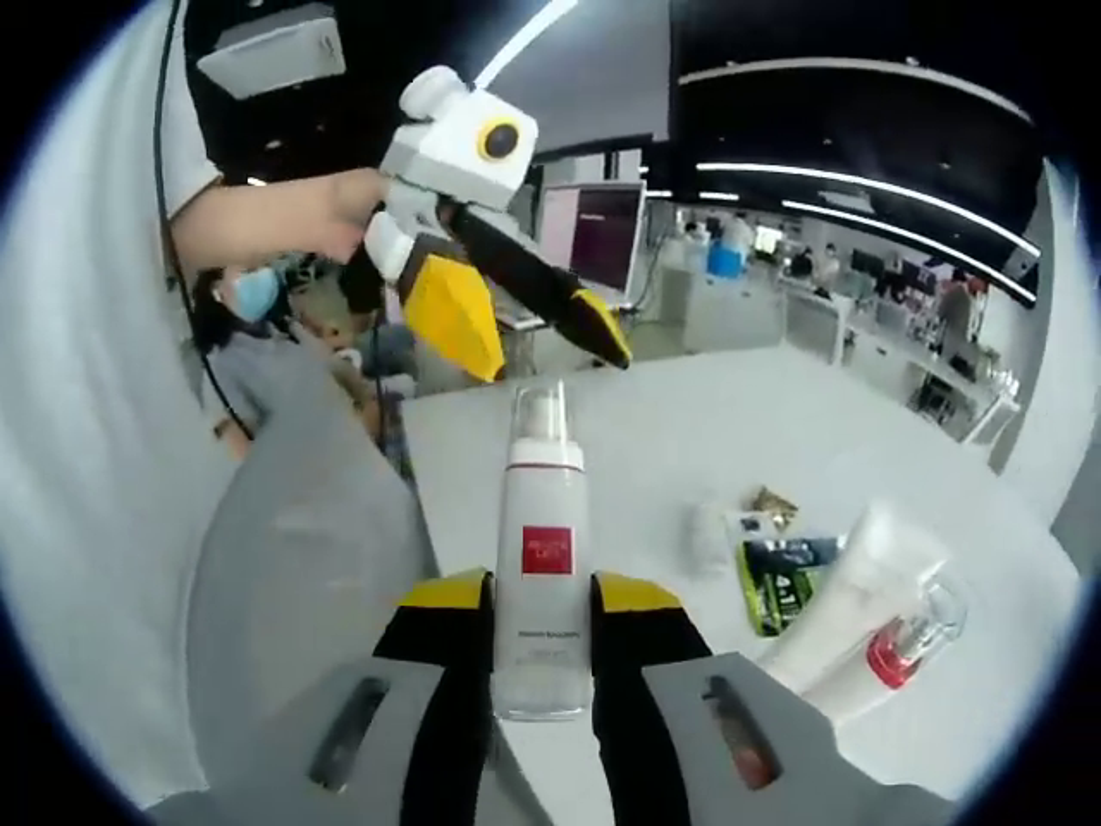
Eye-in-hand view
[request] How far back from the lens is the green-and-black sachet?
A) 28.1 cm
B) 46.5 cm
[reply] A)
[request] How far is it from the green-and-black sachet @ x=783, y=577 over to the white tabletop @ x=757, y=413?
A) 24.8 cm
B) 15.9 cm
C) 10.2 cm
D) 38.5 cm
[reply] D)
[request] Estimate the small red label's real width, not how big it looks in the image. Measure in centimeters.
[reply] 1.4 cm
